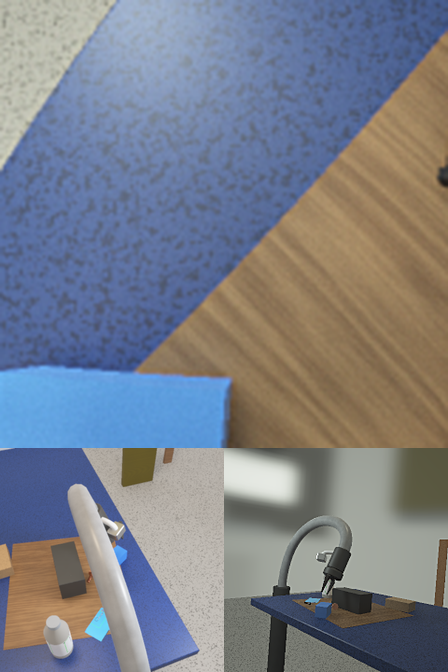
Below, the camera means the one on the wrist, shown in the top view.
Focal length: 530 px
So which is further, the spot at (267, 109) or the spot at (35, 423)?
[A] the spot at (35, 423)
[B] the spot at (267, 109)

B

Find out if the spot at (225, 228) is farther than 0.26 m from the camera
[A] No
[B] Yes

A

Which is further into the scene, the spot at (418, 313) or the block @ (112, 440)?
[A] the block @ (112, 440)
[B] the spot at (418, 313)

B

From this vantage point, how far off is the spot at (7, 219)?
[A] 0.294 m
[B] 0.190 m
[C] 0.456 m

B

What is the distance between the camera and the spot at (316, 296)?
[A] 0.177 m
[B] 0.633 m
[C] 0.334 m

A

